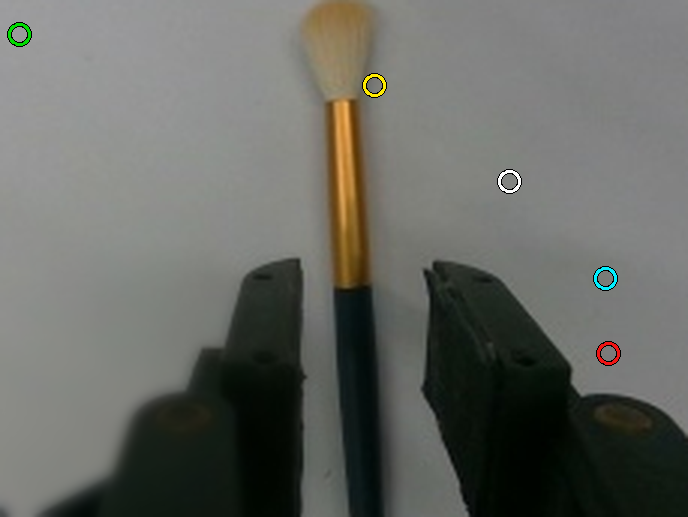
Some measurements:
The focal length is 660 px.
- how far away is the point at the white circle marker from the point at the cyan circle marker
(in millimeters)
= 27
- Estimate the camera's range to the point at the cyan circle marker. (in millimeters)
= 132
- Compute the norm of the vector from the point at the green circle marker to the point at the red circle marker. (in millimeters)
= 133
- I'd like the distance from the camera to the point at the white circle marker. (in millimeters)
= 129
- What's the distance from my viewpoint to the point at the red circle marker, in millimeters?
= 134
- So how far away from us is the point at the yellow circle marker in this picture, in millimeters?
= 126
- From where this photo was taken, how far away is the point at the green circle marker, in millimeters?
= 125
